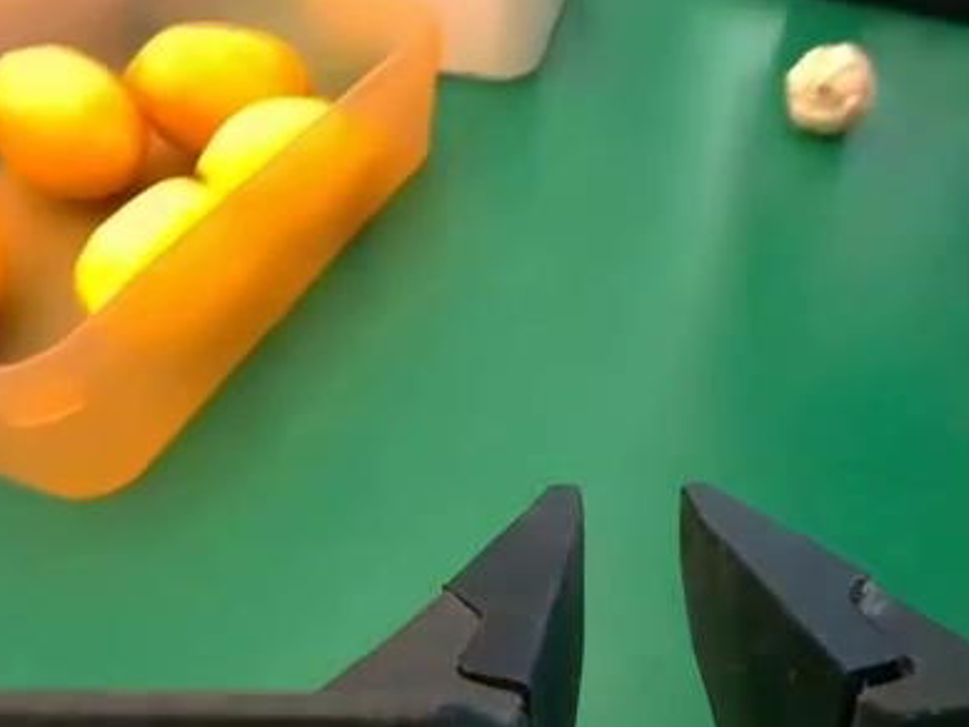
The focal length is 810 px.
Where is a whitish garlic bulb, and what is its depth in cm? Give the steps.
Pixel: (832, 73)
Opposite edges: (787, 88), (875, 88)
Span in pixels = 875 − 787 = 88 px
True span ≈ 4.3 cm
Depth = focal length × true span / span in pixels = 810 × 4.3 / 88 = 39.6 cm
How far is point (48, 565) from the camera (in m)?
0.235
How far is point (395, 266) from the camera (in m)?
0.338
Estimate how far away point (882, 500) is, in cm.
27.1
